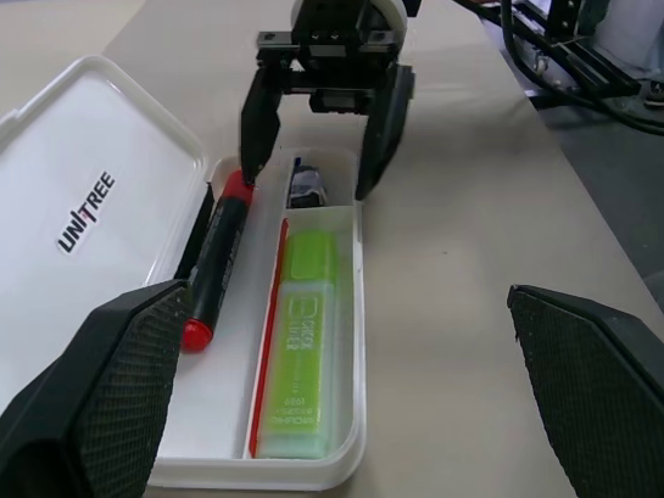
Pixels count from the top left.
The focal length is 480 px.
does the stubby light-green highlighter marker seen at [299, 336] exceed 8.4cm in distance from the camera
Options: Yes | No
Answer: Yes
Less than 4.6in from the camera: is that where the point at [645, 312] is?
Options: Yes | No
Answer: No
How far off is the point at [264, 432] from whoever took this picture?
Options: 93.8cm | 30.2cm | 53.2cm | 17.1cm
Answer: 17.1cm
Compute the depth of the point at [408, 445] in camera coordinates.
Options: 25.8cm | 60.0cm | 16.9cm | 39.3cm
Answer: 16.9cm
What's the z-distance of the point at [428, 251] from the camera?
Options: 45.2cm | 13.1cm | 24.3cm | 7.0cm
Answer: 24.3cm
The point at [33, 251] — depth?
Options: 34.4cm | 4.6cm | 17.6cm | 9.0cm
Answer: 17.6cm
